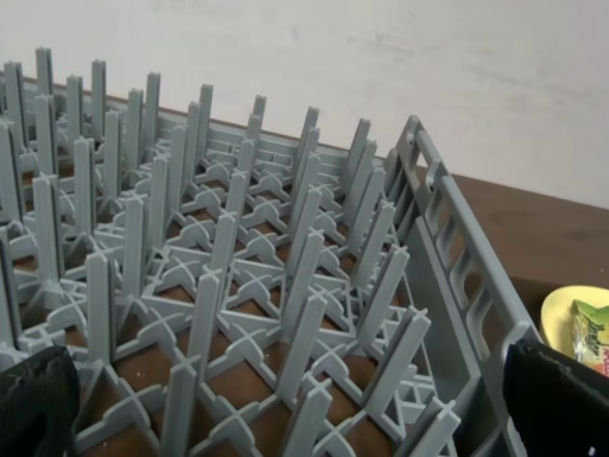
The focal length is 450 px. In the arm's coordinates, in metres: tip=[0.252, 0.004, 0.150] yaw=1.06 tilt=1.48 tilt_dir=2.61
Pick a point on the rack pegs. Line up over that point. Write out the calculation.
Rack pegs: pixel (159, 201)
Going straight down, the gripper lands: below the image
Error right in the image ≈ -0.066 m
Error up in the image ≈ 0.212 m
Image right, in the arm's axes = (cos(yaw), sin(yaw)) = (cos(1.06), sin(1.06)) = (0.489, 0.872)
Image up, in the arm's axes = (-sin(yaw), cos(yaw)) = (-0.872, 0.489)
Move = error right * image right + error up * image up = -0.066 * (0.489, 0.872) + 0.212 * (-0.872, 0.489) = (-0.217, 0.046) m
New position = tip + move = (0.252, 0.004) + (-0.217, 0.046) = (0.035, 0.050) m
Distance to move = sqrt((-0.217)^2 + 0.046^2) = 0.222 m
Lined up before the move (within 0.02 m)? 0.222 >= 0.02, so no
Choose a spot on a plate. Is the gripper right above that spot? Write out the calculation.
Plate: pixel (562, 321)
Going straight down, the gripper lands: below the image
Error right in the image ≈ 0.268 m
Error up in the image ≈ 0.203 m
Image right, in the arm's axes = (cos(yaw), sin(yaw)) = (cos(1.06), sin(1.06)) = (0.489, 0.872)
Image up, in the arm's axes = (-sin(yaw), cos(yaw)) = (-0.872, 0.489)
Move = error right * image right + error up * image up = 0.268 * (0.489, 0.872) + 0.203 * (-0.872, 0.489) = (-0.046, 0.333) m
New position = tip + move = (0.252, 0.004) + (-0.046, 0.333) = (0.206, 0.337) m
Distance to move = sqrt((-0.046)^2 + 0.333^2) = 0.336 m
Lined up (within 0.02 m)? 0.336 >= 0.02, so no
